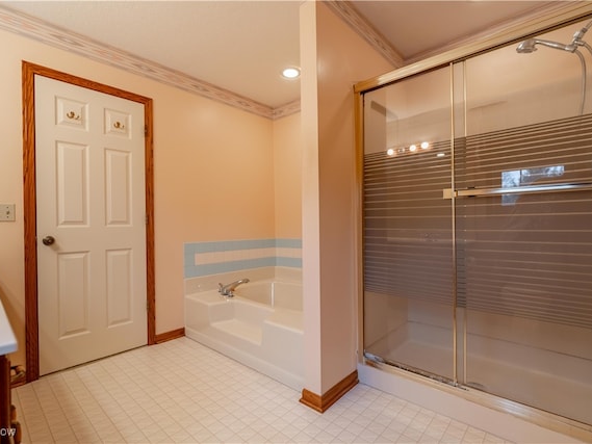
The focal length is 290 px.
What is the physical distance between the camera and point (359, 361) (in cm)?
182

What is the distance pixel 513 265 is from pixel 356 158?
99 centimetres

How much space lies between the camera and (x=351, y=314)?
5.95 feet

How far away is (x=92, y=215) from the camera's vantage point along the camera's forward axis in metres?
2.02

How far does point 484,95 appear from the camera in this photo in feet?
5.24

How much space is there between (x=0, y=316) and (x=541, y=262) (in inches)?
77.7

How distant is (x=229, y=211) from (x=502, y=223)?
218 cm

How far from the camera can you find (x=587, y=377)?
145 centimetres

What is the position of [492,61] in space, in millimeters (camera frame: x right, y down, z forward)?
(1006, -821, 1517)

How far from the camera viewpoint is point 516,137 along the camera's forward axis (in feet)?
4.56

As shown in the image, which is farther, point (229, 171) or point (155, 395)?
point (229, 171)

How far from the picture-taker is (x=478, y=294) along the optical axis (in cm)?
149

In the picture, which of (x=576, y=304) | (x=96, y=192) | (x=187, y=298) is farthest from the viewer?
(x=187, y=298)

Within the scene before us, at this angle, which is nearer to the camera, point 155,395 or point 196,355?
point 155,395

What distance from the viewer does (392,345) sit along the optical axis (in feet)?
6.19

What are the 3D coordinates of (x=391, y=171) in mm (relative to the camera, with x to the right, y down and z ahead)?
(570, -305, 1758)

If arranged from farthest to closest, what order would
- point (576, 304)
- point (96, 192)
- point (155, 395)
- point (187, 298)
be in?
1. point (187, 298)
2. point (96, 192)
3. point (155, 395)
4. point (576, 304)

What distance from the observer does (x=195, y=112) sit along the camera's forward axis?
2.58 m

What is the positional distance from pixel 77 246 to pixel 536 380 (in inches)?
112

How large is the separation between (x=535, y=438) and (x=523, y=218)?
3.14ft

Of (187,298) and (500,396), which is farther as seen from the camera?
(187,298)

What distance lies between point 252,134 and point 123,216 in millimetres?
1492

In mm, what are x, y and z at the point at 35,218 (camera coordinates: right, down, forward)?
(-1609, -19, 1781)
